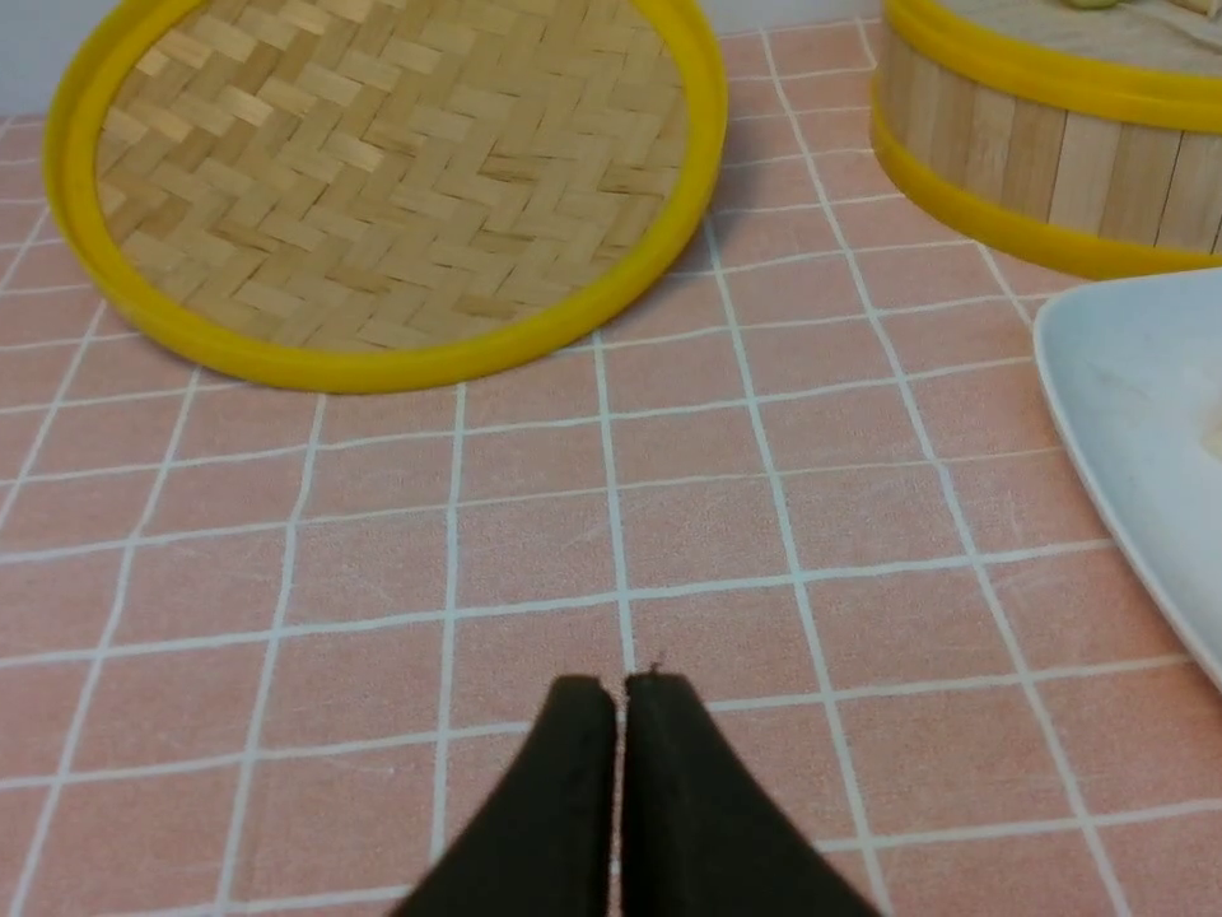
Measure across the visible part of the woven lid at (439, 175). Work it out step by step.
True size ≈ 22.3 cm
Edges: (98, 175), (677, 175)
Size in the image = 677 − 98 = 579 px
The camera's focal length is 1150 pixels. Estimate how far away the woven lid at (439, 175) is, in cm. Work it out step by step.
Depth = focal length × true size ÷ size in the image = 1150 × 22.3 ÷ 579 = 44.3 cm
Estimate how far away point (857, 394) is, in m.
0.367
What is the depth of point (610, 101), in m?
0.467
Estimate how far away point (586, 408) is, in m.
0.375
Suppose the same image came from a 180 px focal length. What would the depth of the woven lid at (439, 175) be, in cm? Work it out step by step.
Depth = focal length × true size ÷ size in the image = 180 × 22.3 ÷ 579 = 6.9 cm
